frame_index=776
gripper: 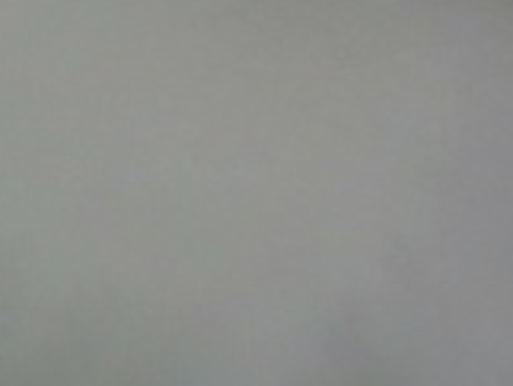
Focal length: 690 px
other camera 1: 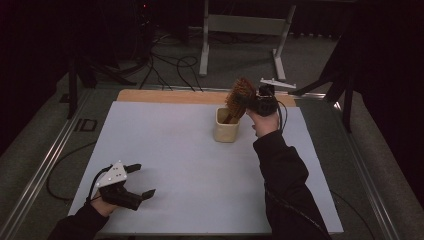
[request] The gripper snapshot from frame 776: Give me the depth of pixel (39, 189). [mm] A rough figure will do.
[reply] Approximately 192 millimetres.
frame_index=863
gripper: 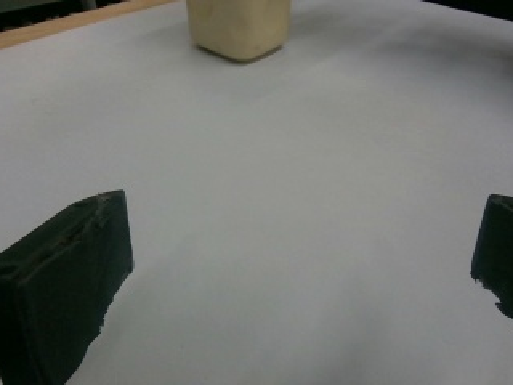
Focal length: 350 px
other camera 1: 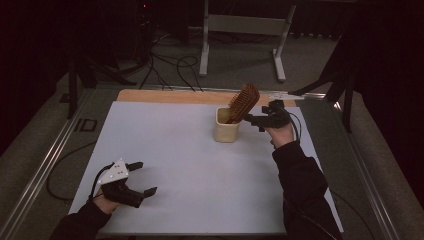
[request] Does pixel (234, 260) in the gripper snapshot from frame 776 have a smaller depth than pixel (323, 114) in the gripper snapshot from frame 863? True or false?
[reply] True.
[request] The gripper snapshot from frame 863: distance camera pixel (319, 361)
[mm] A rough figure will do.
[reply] Approximately 145 millimetres.
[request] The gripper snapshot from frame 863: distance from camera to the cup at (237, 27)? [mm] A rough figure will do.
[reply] Approximately 314 millimetres.
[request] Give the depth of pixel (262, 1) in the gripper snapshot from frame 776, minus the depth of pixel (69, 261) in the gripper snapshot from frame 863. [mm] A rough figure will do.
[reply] 206 millimetres.
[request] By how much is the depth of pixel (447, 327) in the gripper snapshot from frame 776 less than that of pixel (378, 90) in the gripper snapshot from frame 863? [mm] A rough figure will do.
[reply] 133 millimetres.
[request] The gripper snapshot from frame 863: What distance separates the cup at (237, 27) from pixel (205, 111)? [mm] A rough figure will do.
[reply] Approximately 95 millimetres.
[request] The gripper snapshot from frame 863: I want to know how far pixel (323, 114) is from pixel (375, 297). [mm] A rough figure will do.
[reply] Approximately 162 millimetres.
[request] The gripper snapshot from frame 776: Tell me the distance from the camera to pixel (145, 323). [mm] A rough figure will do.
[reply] Approximately 169 millimetres.
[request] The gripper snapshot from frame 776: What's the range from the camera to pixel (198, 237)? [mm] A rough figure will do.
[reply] Approximately 189 millimetres.
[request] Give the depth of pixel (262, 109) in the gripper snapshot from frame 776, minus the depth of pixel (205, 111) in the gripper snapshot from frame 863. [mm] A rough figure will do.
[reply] -49 millimetres.
